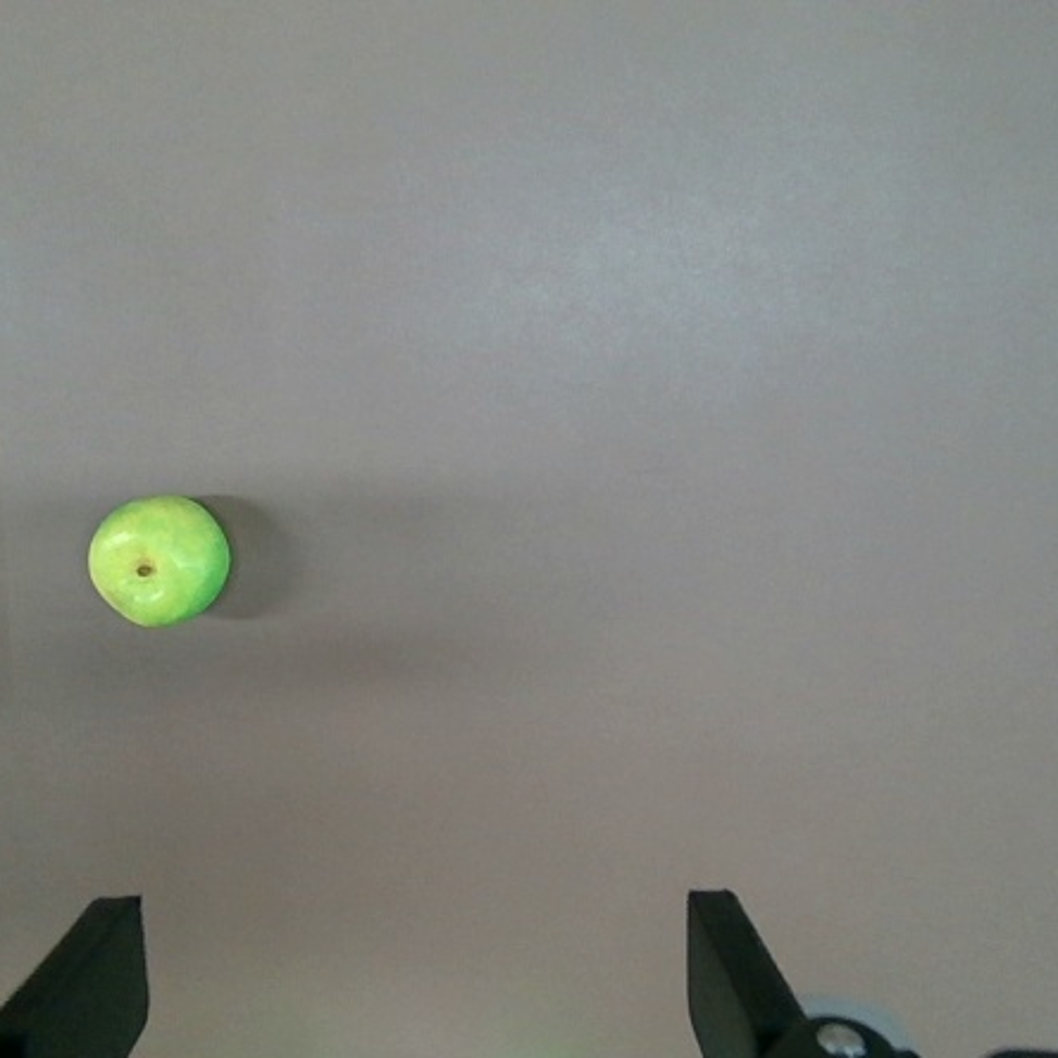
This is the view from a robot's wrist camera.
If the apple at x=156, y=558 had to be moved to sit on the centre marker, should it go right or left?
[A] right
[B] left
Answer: [A]
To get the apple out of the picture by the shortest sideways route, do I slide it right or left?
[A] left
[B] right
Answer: [A]
